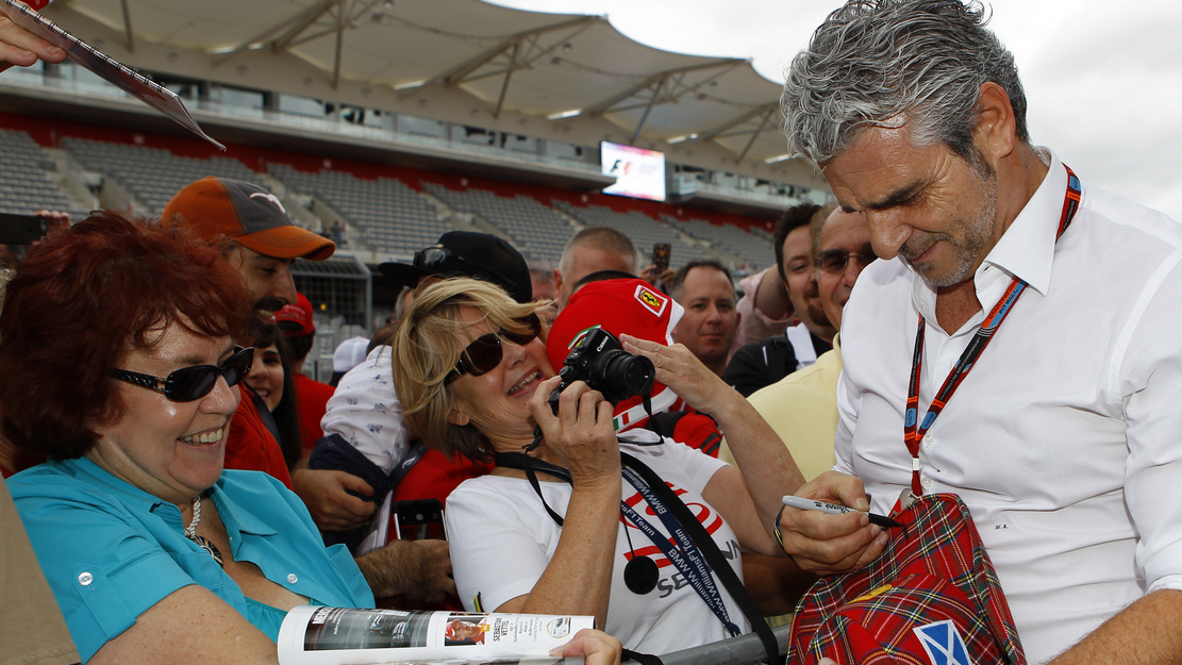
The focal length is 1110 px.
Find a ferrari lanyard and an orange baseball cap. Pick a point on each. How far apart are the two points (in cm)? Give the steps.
Ferrari lanyard: at (971, 348), depth ≈ 111.5 cm
Orange baseball cap: at (244, 218), depth ≈ 185.2 cm
Gap in the image plane ≈ 104.7 cm
Depth gap = 185.2 − 111.5 = 73.7 cm
Distance = √(gap in the image plane² + depth gap²) = √(104.7² + 73.7²) = 128.0 cm
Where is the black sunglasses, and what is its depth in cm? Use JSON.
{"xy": [194, 378], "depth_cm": 113.6}
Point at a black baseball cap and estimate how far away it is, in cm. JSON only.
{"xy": [466, 263], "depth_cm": 181.4}
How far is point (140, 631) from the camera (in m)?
0.958
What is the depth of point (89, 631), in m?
0.949
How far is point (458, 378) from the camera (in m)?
1.482
